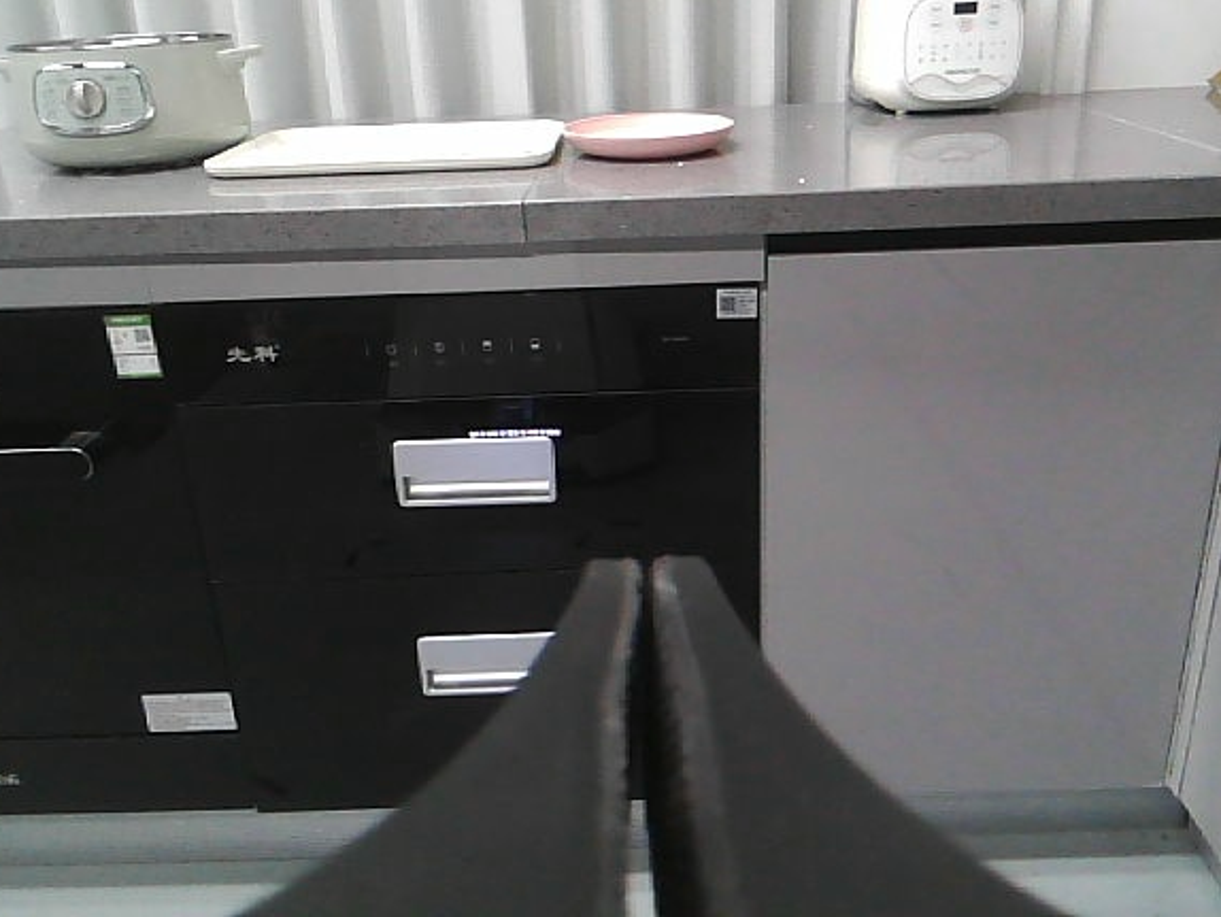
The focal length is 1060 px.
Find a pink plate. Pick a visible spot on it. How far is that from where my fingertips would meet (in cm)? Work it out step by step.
Where the fingertips would meet: pixel (649, 640), depth ≈ 12.0 cm
Pink plate: pixel (598, 141), depth ≈ 113.1 cm
Ahead = object depth − fingertip depth = 113.1 − 12.0 = 101.1 cm
Right of the fingertips ≈ -5.3 cm
Down from the fingertips ≈ -28.1 cm
Total distance = √(ahead² + right² + down²) = √(101.1² + (-5.3)² + (-28.1)²) = 105.1 cm
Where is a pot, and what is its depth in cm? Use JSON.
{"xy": [118, 98], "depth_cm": 112.5}
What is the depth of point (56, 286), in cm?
101.0
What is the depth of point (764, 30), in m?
1.53
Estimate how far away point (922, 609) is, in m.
1.14
